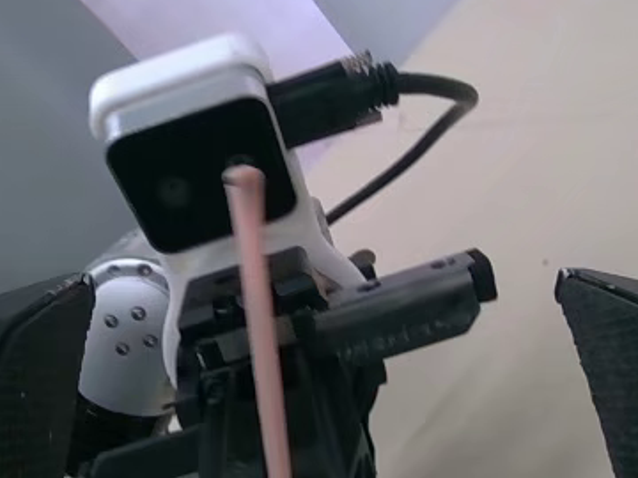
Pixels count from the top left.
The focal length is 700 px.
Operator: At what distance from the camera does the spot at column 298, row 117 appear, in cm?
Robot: 18.2 cm
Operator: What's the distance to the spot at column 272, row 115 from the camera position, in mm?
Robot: 171 mm
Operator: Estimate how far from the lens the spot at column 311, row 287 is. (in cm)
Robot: 17.4 cm
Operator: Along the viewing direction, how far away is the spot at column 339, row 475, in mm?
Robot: 139 mm
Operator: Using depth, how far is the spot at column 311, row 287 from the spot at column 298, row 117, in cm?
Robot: 4.4 cm
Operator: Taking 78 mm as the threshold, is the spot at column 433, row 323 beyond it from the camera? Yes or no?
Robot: yes
